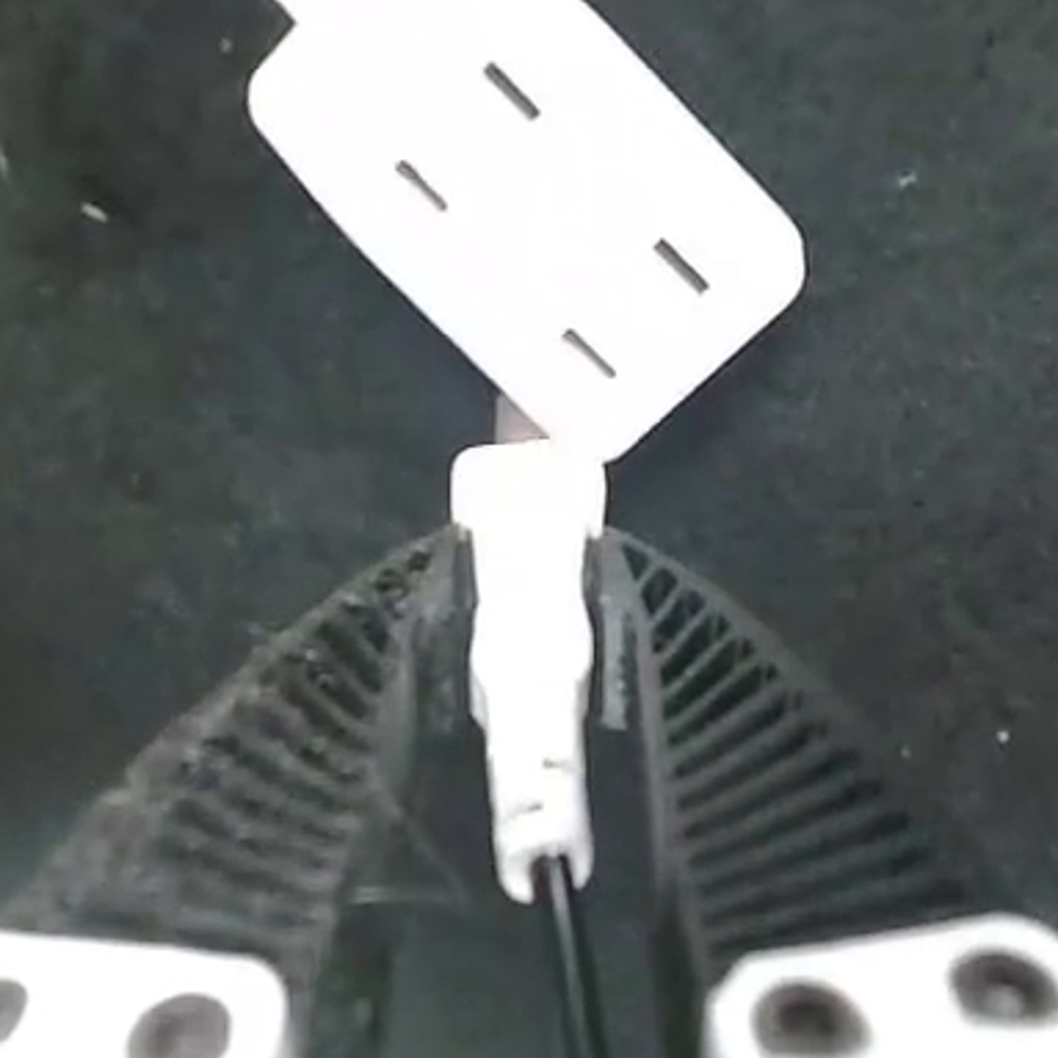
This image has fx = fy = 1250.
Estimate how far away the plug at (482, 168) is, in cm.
11.4
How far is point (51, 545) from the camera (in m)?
0.145
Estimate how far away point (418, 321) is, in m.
0.135
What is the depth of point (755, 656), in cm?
10.8
